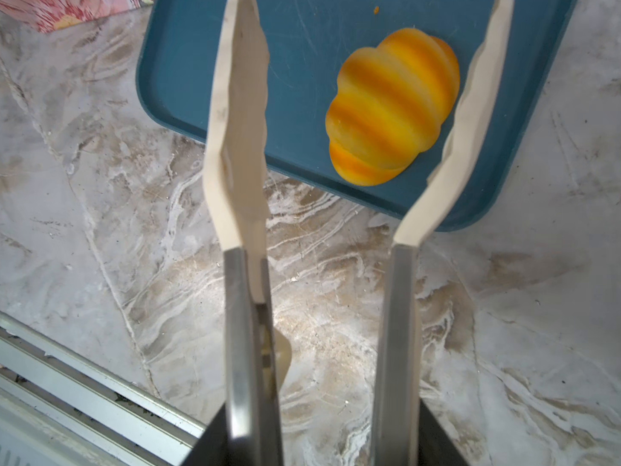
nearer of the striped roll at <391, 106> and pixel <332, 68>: The striped roll at <391, 106>.
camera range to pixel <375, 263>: 8.0 in.
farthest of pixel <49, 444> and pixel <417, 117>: Pixel <49, 444>.
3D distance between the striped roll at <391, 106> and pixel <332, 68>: 2.9 in.
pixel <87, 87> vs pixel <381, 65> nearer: Pixel <381, 65>.
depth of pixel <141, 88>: 8.7 in.
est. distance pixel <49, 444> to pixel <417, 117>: 14.9 in.
